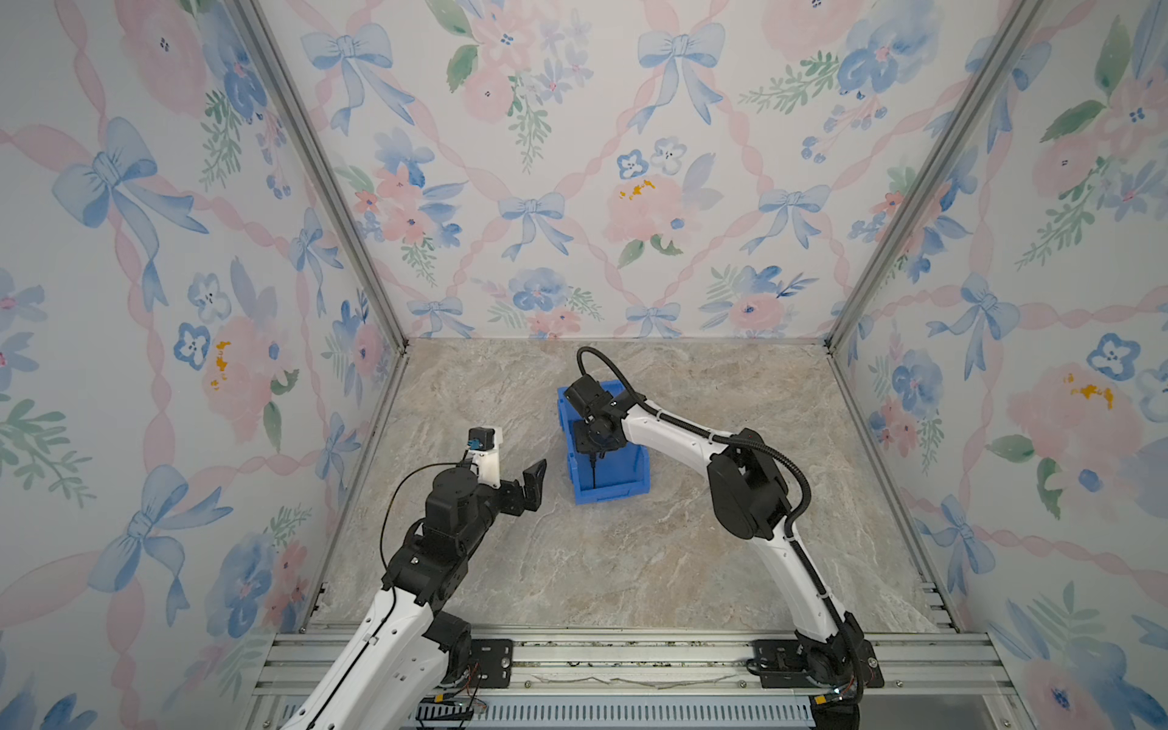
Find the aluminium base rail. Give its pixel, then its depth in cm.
(547, 663), 76.9 cm
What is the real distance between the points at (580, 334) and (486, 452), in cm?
63.9
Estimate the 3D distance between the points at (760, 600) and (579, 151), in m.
0.914
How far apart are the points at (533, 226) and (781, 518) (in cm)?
76.4
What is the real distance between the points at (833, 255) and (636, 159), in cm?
52.2
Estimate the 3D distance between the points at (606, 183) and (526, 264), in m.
0.268
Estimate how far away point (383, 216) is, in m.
0.981
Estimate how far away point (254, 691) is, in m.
0.738
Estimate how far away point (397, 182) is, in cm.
92.6
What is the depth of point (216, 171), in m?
0.647
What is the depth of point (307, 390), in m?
0.879
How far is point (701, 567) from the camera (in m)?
0.858
